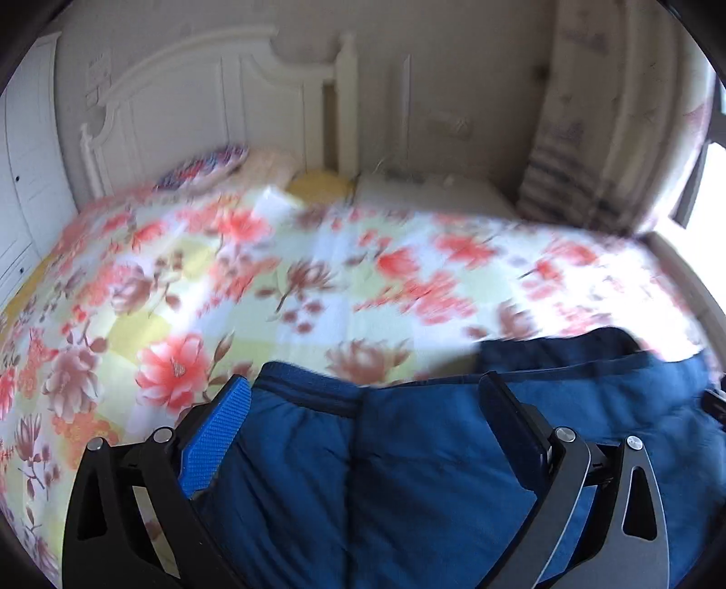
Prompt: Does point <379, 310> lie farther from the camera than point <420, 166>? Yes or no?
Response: No

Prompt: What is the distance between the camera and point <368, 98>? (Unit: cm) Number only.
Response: 84.7

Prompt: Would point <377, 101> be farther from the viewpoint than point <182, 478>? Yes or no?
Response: Yes

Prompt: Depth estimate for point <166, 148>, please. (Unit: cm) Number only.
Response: 90.9

